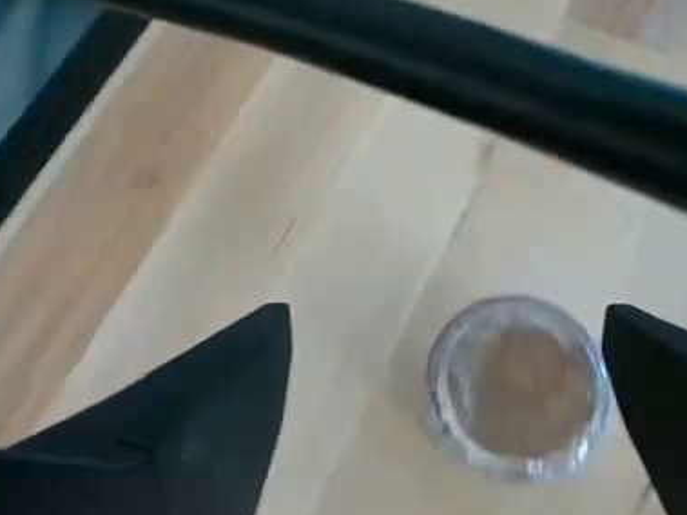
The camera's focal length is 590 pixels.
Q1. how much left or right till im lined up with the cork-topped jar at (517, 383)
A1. right 0.027 meters

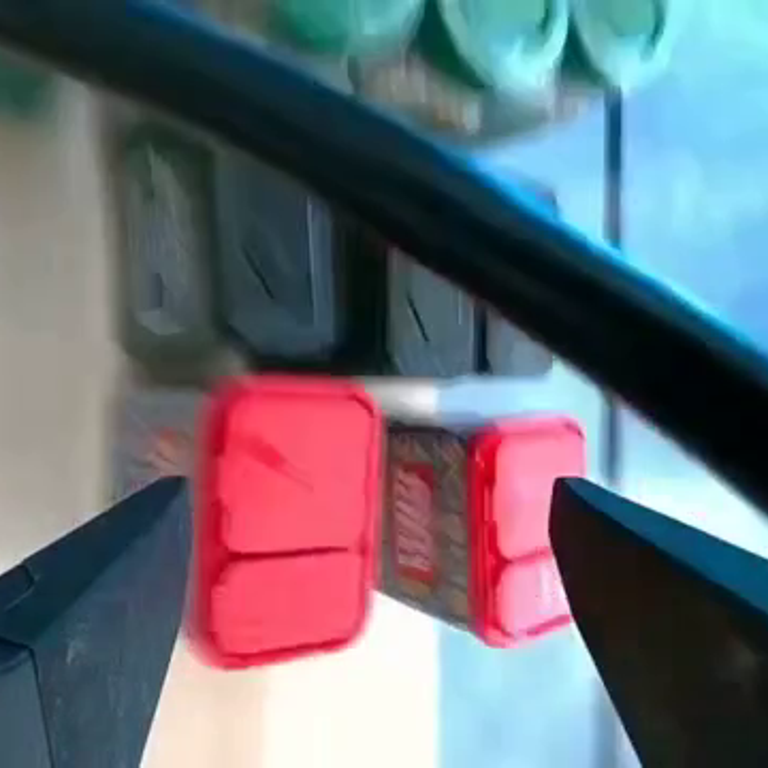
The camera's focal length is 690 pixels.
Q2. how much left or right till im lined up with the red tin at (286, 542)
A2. left 0.015 meters

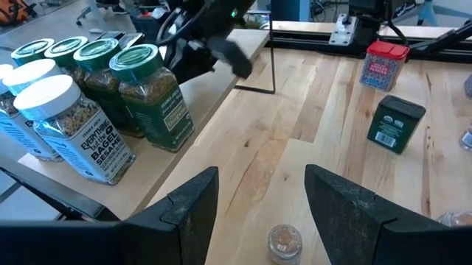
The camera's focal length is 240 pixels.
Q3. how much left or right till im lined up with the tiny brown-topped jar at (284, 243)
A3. right 0.043 meters

